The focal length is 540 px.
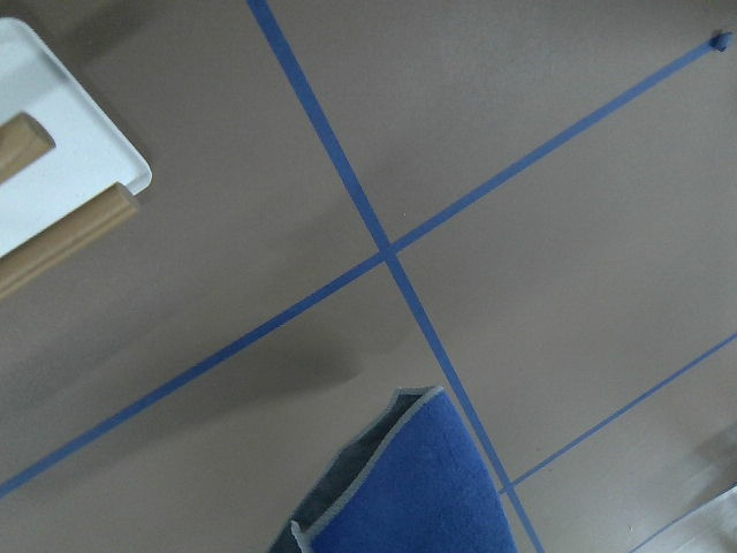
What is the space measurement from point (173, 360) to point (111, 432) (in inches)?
2.97

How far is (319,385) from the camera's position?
455 millimetres

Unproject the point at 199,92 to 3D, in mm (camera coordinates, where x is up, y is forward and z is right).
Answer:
(109, 312, -98)

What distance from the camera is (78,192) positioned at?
312 millimetres

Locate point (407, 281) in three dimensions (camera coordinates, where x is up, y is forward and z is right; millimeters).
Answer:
(-2, 437, 31)

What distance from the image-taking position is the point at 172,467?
0.437 meters

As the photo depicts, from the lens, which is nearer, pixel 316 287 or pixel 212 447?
pixel 316 287

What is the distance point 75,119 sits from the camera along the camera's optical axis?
293mm

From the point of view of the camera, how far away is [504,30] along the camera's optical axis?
14.33 inches

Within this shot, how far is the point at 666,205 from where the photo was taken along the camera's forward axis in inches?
20.08

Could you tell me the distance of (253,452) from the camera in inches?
18.27

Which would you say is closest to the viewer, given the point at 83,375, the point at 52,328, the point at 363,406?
the point at 52,328

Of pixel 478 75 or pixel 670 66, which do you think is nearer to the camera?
pixel 478 75

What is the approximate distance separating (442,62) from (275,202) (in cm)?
14.6

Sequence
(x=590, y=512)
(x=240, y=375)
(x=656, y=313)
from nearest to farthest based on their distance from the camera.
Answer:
(x=240, y=375) → (x=656, y=313) → (x=590, y=512)

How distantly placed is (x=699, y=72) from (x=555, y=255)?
0.623 feet

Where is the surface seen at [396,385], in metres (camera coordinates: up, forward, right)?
(-0.097, 0.490, 0.025)

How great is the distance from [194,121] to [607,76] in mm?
310

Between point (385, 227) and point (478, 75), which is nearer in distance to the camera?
point (478, 75)

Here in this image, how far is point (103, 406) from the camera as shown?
38.6 centimetres

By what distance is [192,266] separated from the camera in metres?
0.362

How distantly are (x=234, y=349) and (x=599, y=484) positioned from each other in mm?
579

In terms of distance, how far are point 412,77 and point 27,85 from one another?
0.735 feet
